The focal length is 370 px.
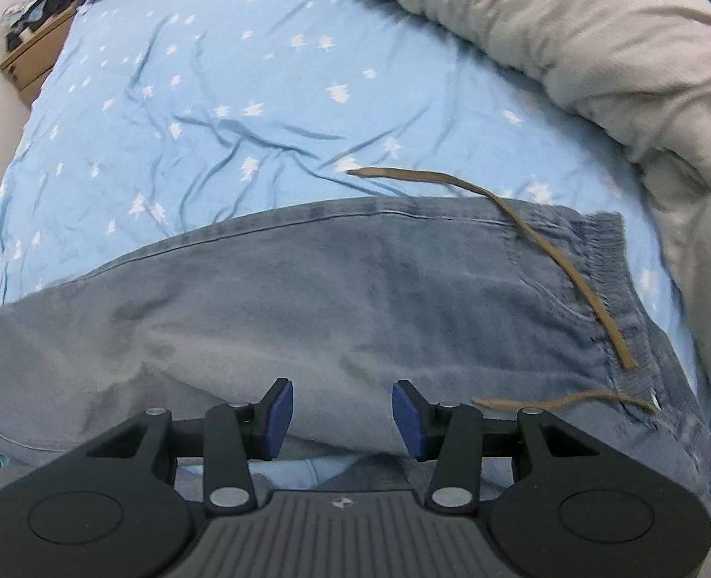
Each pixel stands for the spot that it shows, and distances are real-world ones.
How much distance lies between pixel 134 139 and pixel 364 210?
37.4 cm

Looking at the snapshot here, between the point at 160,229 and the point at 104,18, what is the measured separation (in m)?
0.90

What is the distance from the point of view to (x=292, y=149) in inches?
15.90

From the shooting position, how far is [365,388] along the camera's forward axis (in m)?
0.28

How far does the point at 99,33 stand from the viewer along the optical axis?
25.23 inches

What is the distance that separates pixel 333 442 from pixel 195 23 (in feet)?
2.50

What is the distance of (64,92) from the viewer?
553 millimetres

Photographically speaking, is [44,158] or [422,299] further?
[44,158]

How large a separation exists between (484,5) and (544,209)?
0.27m

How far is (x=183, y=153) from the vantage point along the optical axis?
425 mm

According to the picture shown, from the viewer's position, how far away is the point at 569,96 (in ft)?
1.12

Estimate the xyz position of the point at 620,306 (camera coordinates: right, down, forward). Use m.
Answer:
(0.246, 0.015, 0.289)

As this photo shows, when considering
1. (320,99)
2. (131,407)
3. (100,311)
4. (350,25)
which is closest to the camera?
(131,407)

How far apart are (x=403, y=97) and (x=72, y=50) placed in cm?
92.1

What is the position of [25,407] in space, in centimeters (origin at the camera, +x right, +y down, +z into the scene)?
(-38.9, 13.9, 30.4)

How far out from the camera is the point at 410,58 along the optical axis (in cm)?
44.5

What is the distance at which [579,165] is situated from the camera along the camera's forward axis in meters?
0.37

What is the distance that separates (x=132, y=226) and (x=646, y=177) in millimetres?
617

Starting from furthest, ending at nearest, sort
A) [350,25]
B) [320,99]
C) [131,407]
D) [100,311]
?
[350,25] → [320,99] → [100,311] → [131,407]

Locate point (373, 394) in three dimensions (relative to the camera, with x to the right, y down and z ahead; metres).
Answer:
(0.014, 0.078, 0.275)

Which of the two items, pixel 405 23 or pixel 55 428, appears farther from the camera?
pixel 405 23

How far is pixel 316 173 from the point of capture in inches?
15.33
